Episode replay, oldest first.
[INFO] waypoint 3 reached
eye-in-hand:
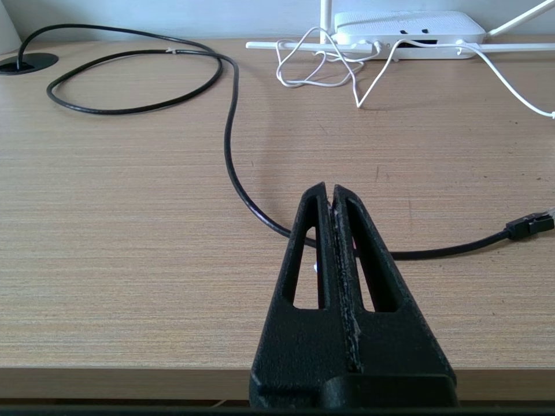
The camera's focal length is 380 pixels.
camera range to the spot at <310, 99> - 17.5 in.
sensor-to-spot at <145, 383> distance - 8.7 in.
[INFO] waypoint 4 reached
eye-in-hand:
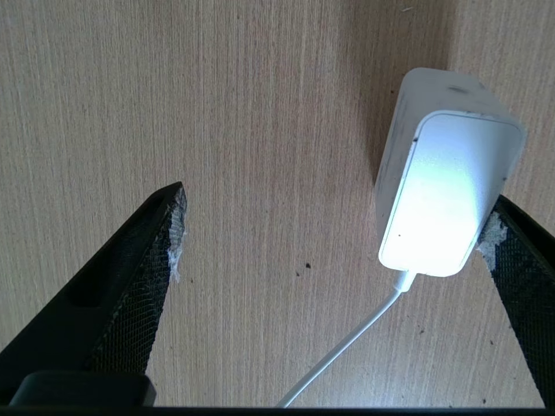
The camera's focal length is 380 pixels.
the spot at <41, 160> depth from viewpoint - 6.7 in.
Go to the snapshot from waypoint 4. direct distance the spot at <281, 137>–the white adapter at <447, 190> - 2.9 in.
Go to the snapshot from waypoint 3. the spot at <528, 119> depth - 15.3 in.
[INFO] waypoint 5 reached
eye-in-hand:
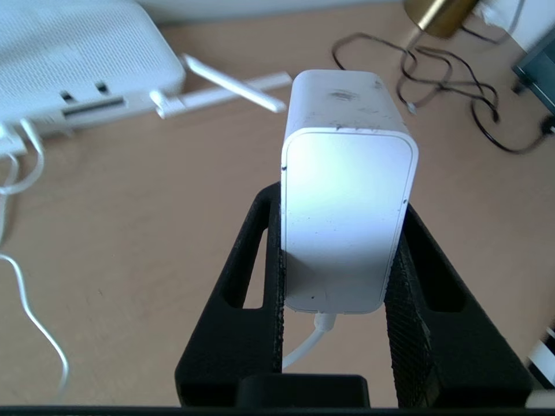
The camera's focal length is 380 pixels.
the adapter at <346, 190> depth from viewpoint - 3.6 in.
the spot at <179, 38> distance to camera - 19.8 in.
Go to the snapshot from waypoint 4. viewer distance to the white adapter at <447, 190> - 4.1 in.
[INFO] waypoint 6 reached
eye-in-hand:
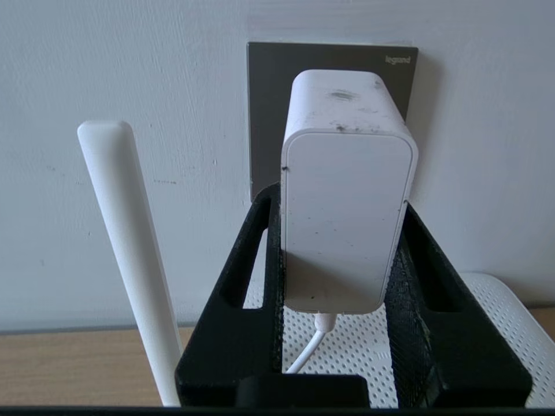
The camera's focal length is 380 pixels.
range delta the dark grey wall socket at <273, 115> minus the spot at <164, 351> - 1.9 in.
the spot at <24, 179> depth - 8.9 in.
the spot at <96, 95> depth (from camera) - 8.1 in.
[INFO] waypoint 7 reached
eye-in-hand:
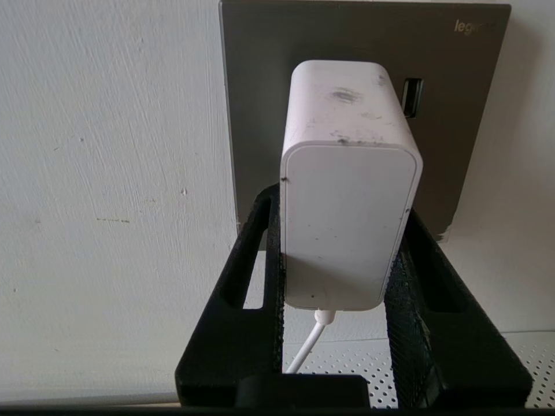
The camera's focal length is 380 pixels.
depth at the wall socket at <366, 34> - 4.5 in.
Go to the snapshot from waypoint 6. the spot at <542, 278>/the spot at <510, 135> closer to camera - The spot at <510, 135>.
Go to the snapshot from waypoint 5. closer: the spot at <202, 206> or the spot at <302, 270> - The spot at <302, 270>.
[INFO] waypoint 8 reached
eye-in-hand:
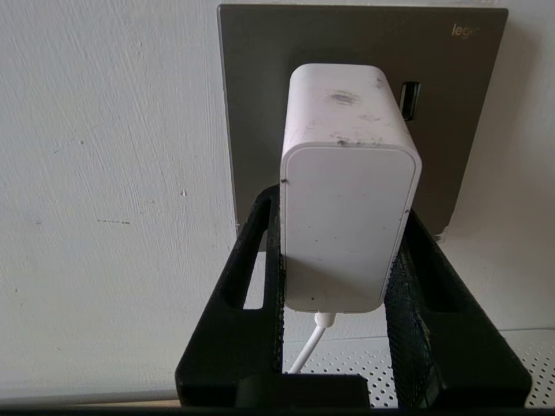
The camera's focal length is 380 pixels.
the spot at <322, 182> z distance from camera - 3.4 in.
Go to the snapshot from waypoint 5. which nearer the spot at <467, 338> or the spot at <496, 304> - The spot at <467, 338>.
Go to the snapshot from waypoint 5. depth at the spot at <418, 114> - 24.1 in.
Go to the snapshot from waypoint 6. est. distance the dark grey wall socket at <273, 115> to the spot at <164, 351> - 5.0 in.
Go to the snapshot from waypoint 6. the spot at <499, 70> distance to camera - 8.2 in.
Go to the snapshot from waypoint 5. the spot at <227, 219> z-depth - 15.6 in.
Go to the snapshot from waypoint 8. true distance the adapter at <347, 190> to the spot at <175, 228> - 3.8 in.
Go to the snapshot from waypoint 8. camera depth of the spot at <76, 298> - 7.2 in.
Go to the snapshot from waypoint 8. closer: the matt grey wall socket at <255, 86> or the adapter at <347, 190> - The adapter.
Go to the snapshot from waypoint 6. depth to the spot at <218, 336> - 2.9 in.
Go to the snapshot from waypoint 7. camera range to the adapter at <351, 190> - 3.4 in.
